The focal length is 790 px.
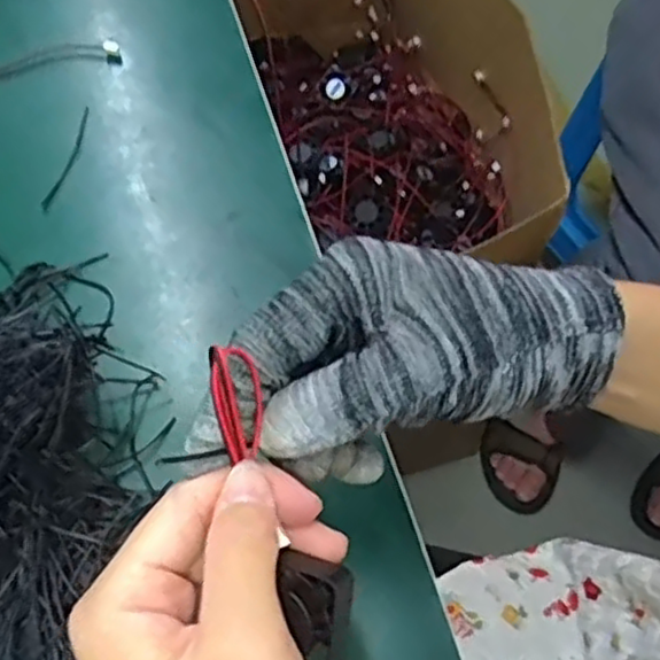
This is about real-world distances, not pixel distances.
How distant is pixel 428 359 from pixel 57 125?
12.26 inches

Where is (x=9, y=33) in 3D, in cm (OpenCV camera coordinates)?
(-19.0, -17.6, 48.3)

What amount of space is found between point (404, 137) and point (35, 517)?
671 mm

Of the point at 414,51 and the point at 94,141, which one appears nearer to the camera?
the point at 94,141

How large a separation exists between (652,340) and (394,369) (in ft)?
0.341

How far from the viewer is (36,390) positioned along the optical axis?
1.075 feet

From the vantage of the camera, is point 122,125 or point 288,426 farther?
point 122,125

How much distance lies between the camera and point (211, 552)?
0.684ft

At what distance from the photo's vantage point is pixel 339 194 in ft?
2.673

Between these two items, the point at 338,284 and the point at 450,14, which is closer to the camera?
the point at 338,284

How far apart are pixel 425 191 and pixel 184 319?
51.3 cm

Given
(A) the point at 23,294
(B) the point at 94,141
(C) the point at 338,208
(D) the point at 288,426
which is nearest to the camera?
(D) the point at 288,426

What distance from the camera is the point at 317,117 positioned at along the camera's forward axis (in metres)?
0.878

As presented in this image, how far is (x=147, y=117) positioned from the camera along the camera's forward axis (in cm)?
45.4

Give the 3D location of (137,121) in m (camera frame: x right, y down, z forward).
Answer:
(-0.108, -0.117, 0.452)

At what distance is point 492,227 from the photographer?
836 millimetres

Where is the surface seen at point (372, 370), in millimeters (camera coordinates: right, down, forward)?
(12, 12, 227)

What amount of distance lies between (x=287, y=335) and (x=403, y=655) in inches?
6.02

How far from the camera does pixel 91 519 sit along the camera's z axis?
1.063 feet

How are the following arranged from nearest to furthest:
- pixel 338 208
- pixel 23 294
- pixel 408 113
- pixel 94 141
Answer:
pixel 23 294, pixel 94 141, pixel 338 208, pixel 408 113

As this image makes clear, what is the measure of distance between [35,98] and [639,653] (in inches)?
16.95

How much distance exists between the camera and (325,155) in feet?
2.720

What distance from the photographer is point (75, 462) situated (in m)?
0.328
